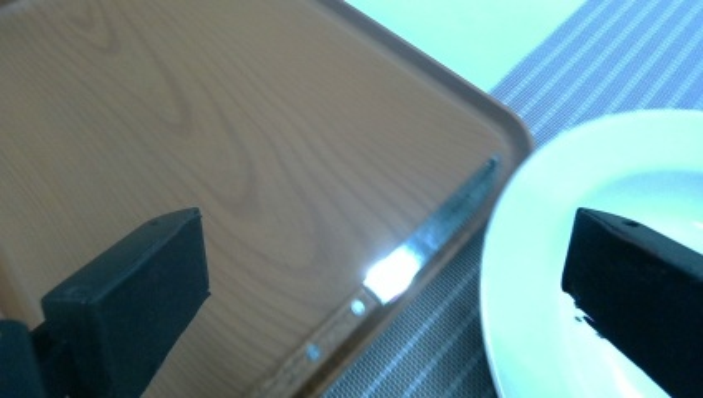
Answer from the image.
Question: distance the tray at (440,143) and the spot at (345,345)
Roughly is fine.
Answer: Roughly 124 millimeters.

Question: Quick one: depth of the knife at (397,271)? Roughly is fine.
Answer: It's roughly 178 millimeters from the lens.

